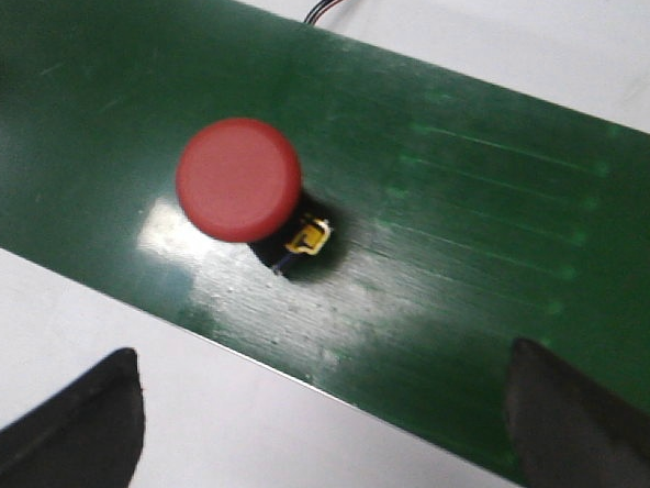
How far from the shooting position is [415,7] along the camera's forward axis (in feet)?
1.045

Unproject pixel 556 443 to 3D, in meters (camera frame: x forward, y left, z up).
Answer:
(0.095, -0.040, -0.034)

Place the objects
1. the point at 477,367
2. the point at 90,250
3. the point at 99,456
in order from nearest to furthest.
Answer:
the point at 99,456 → the point at 477,367 → the point at 90,250

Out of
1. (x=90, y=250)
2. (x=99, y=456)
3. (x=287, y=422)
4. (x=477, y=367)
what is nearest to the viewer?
(x=99, y=456)

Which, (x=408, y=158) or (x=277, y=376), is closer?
(x=408, y=158)

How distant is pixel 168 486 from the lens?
28.6 cm

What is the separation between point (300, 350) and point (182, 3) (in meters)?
0.170

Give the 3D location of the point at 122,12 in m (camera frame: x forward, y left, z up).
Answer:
(0.259, 0.097, 0.111)

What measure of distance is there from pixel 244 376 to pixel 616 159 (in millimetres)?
205

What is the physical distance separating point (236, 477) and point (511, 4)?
302 millimetres

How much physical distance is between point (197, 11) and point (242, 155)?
0.432 ft

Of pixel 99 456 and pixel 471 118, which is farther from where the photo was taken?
pixel 471 118

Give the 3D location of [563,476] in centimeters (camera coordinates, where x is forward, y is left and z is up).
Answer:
(9.3, -4.0, -3.9)

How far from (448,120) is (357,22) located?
0.400 ft

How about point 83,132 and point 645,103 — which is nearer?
point 83,132

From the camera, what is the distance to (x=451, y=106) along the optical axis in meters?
0.233

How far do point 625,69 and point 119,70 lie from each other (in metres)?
0.265

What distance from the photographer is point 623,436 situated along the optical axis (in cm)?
7.7

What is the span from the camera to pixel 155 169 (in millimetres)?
243

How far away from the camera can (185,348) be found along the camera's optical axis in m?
0.298

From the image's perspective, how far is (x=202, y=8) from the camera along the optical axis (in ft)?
0.833

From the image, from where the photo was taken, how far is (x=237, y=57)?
0.812ft

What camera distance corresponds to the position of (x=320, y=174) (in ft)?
0.769
